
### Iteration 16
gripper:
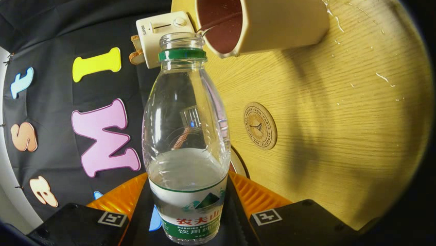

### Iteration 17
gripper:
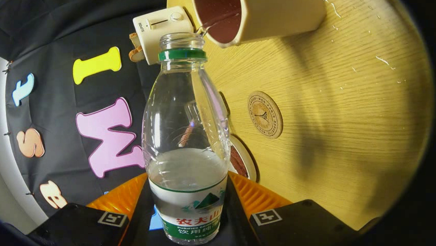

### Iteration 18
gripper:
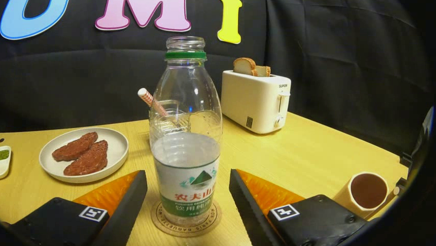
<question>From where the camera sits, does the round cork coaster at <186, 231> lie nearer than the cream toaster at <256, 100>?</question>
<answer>yes</answer>
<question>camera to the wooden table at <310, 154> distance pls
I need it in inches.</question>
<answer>It's 14.4 inches away.</answer>
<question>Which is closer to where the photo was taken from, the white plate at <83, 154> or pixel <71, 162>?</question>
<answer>Closer: pixel <71, 162></answer>
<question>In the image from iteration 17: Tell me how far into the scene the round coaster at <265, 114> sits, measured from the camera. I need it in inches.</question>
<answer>The camera is 12.1 inches from the round coaster at <265, 114>.</answer>
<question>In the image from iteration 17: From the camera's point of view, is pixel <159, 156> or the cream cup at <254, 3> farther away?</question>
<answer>Pixel <159, 156> lies farther out.</answer>
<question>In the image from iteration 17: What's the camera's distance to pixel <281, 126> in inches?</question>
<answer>Around 10.9 inches.</answer>
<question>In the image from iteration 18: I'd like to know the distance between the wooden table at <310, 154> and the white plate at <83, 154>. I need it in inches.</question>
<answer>Around 19.8 inches, point to point.</answer>
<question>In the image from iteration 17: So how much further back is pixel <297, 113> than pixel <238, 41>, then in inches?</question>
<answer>Pixel <297, 113> is farther by 5.2 inches.</answer>
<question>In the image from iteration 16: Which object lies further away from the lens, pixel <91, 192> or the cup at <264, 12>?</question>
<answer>Probably pixel <91, 192>.</answer>
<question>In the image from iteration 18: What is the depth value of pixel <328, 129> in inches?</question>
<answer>Its depth is about 19.5 inches.</answer>
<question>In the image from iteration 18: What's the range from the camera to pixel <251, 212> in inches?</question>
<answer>3.6 inches or so.</answer>
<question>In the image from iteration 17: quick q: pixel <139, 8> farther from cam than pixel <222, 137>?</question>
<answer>yes</answer>
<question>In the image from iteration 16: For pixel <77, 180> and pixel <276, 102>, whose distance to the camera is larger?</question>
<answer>It's pixel <77, 180>.</answer>
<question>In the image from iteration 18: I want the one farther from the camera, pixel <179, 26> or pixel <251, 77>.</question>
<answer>Pixel <179, 26> is the farther one.</answer>
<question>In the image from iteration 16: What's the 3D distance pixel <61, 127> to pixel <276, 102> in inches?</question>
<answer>roughly 34.6 inches</answer>
